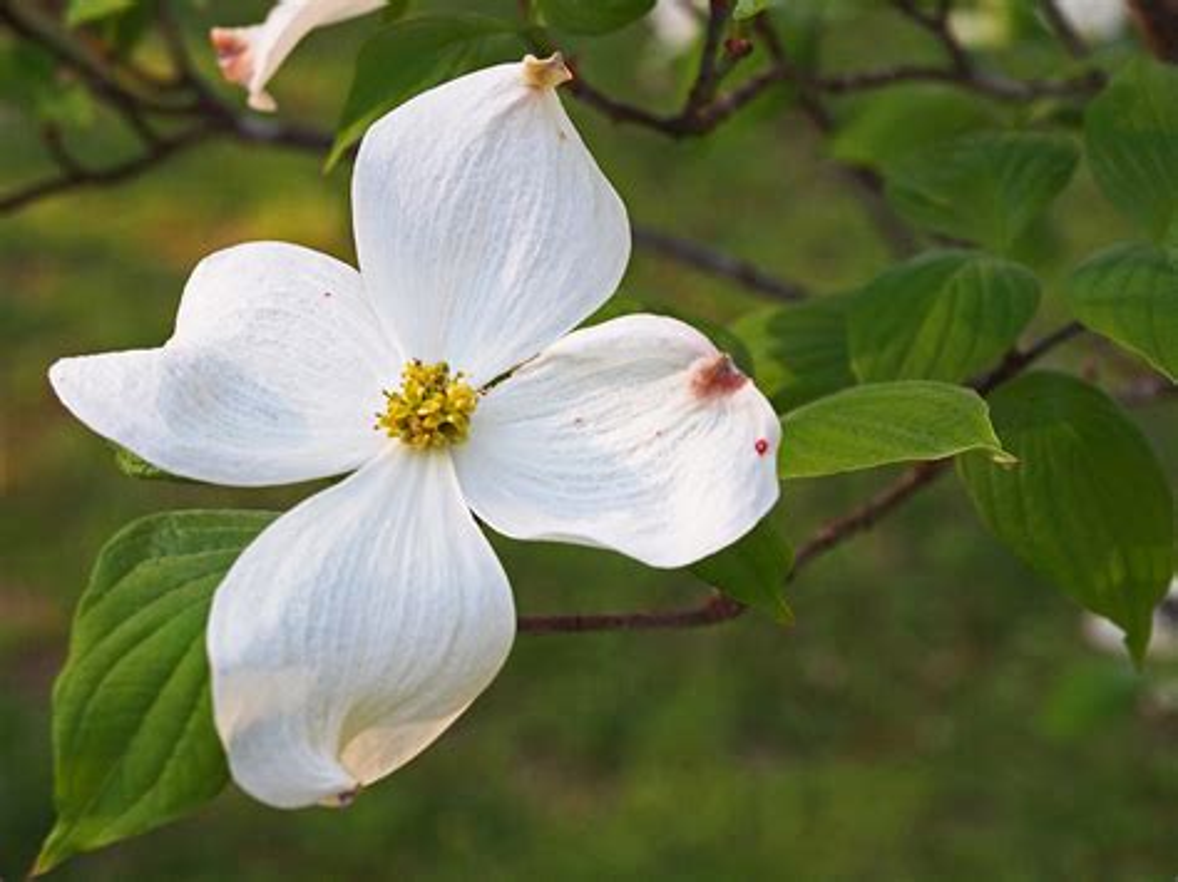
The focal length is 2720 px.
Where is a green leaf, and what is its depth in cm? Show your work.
Location: (885, 428)
Endpoints: (781, 441), (987, 416)
Apparent size = √((987 − 781)² + (441 − 416)²) = 208 px
True size ≈ 2.3 cm
Distance = focal length × true size ÷ apparent size = 2720 × 2.3 ÷ 208 = 30.1 cm
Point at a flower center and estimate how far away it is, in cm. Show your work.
Location: (428, 406)
Endpoints: (376, 426), (473, 391)
Apparent size = √((473 − 376)² + (426 − 391)²) = 103 px
True size ≈ 1.2 cm
Distance = focal length × true size ÷ apparent size = 2720 × 1.2 ÷ 103 = 31.7 cm
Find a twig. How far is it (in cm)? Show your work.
Location: (818, 537)
Endpoints: (525, 632), (1082, 329)
Apparent size = √((1082 − 525)² + (632 − 329)²) = 634 px
True size ≈ 9.3 cm
Distance = focal length × true size ÷ apparent size = 2720 × 9.3 ÷ 634 = 39.9 cm
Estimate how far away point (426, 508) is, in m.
0.318
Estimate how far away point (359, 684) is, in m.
0.298
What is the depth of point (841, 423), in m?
0.310
